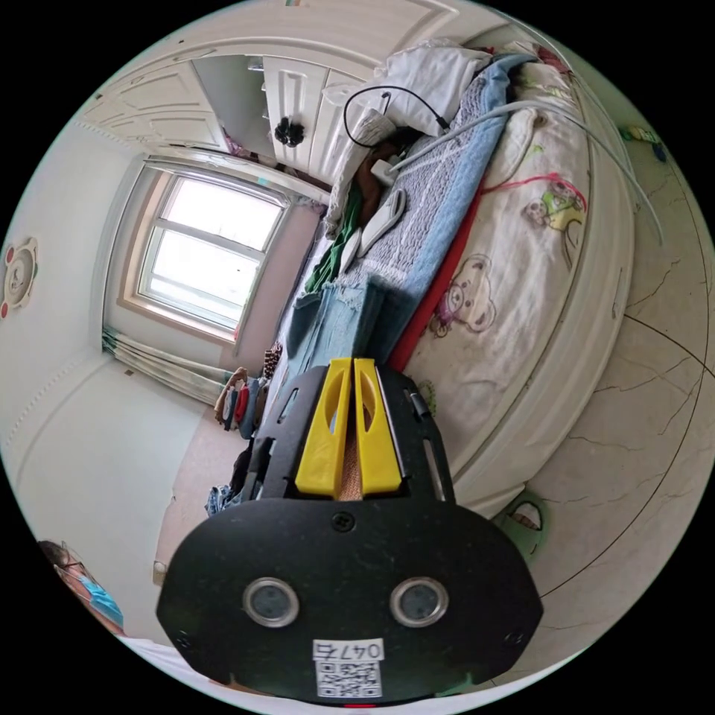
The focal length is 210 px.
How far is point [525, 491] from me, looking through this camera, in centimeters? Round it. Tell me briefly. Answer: Point [525, 491] has a depth from the camera of 58 centimeters.
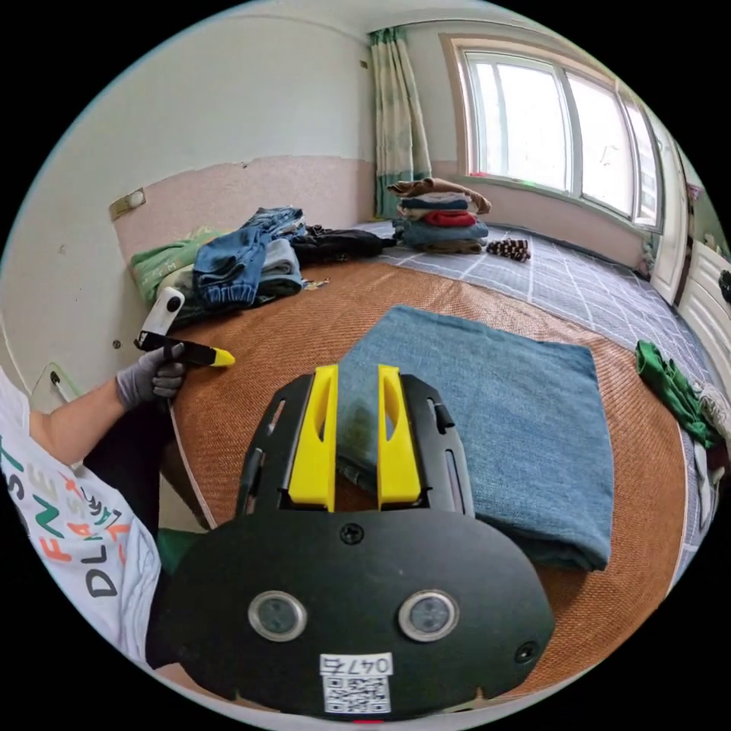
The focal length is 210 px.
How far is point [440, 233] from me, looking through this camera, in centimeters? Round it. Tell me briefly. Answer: Point [440, 233] has a depth from the camera of 101 centimeters.
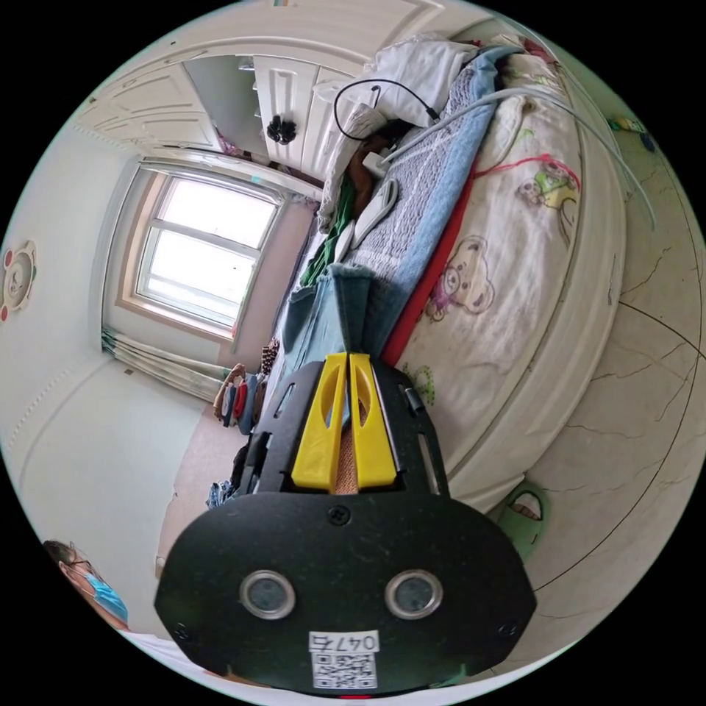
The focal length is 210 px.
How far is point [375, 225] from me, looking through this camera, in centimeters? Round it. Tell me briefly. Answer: Point [375, 225] has a depth from the camera of 48 centimeters.
